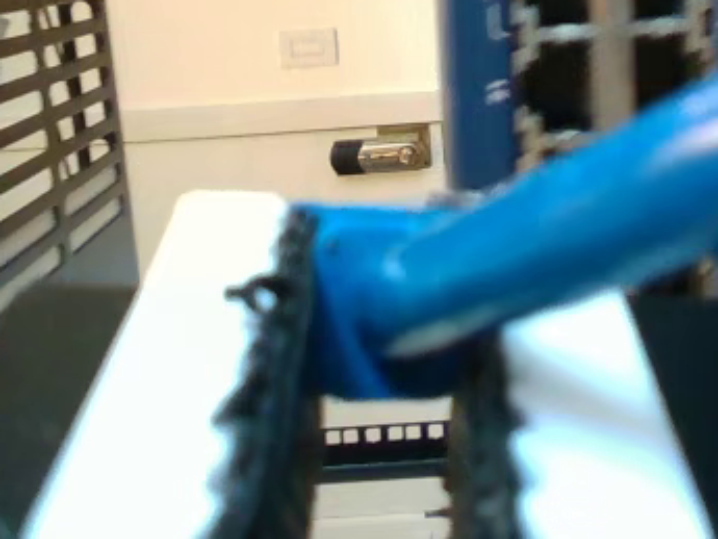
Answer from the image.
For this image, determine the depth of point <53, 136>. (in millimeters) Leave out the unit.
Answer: 482
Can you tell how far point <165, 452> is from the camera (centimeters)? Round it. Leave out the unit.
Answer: 7
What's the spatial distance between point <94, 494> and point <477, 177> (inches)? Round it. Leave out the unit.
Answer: 4
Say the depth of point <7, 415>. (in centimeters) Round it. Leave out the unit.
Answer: 8
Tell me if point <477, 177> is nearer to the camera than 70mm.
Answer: No.
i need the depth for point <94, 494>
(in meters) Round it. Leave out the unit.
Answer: 0.07
